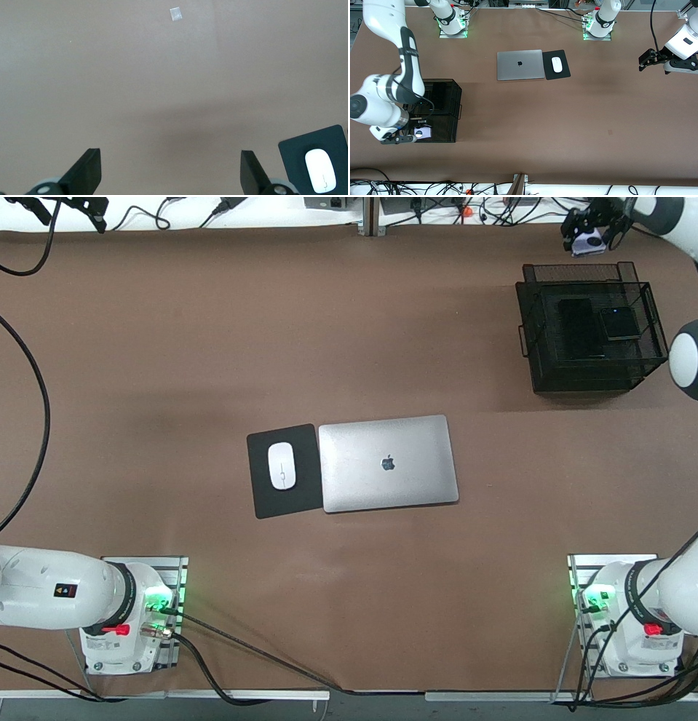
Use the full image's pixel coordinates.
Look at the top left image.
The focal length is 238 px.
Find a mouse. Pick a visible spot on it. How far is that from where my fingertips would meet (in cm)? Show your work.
Where the fingertips would meet: pixel (171, 155), depth ≈ 16.4 cm
Mouse: pixel (319, 169), depth ≈ 57.1 cm
Forward = object depth − fingertip depth = 57.1 − 16.4 = 40.7 cm
Right of the fingertips ≈ 33.3 cm
Down from the fingertips ≈ 19.1 cm
Straight-line distance = √(forward² + right² + down²) = √(40.7² + 33.3² + 19.1²) = 55.9 cm
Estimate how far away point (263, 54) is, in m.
0.582
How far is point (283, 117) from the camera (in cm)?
58.8
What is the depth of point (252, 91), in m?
0.589
